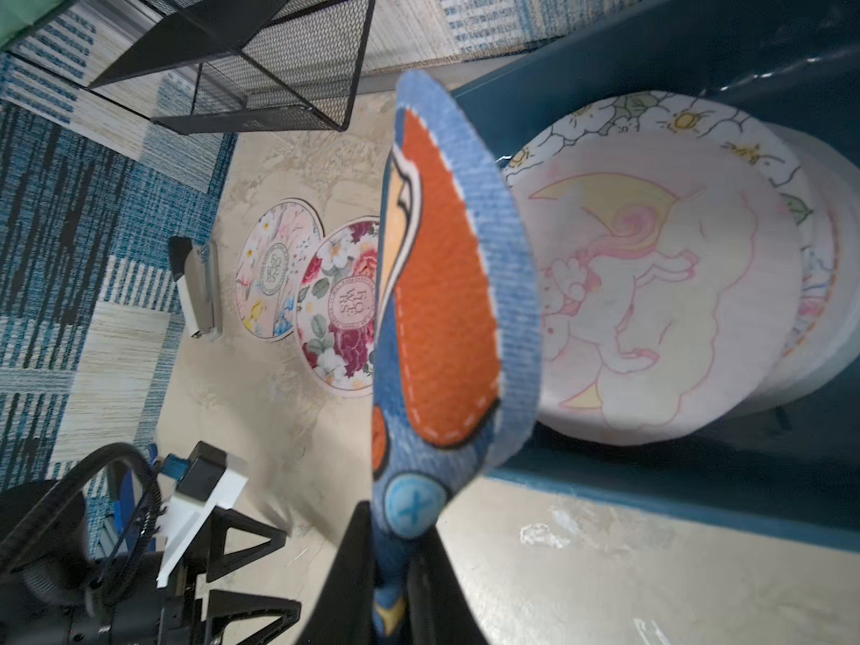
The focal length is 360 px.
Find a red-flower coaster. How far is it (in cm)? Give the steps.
Location: (338, 288)
Edge pixels: (333, 391), (338, 229)
Size in pixels = sqrt((338 - 333)**2 + (391 - 229)**2) = 162 px
Physical size ~ 17.2 cm
Depth = focal length * physical size / size in pixels = 360 * 17.2 / 162 = 38.2 cm
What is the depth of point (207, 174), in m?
0.65
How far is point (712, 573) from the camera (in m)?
0.21
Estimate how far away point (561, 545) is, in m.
0.25
